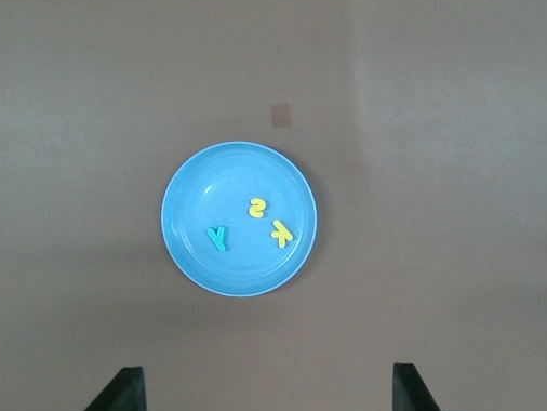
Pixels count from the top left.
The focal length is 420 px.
the blue plate at (191, 183) depth value	546 mm
the point at (118, 64) distance to camera	557 mm
the point at (27, 320) depth from viewpoint	593 mm
the point at (421, 154) depth	533 mm
the point at (81, 395) camera distance	595 mm
the point at (530, 176) z distance from camera	523 mm
camera depth of the point at (382, 146)	536 mm
range the blue plate at (191, 183) to the point at (81, 395)	342 mm
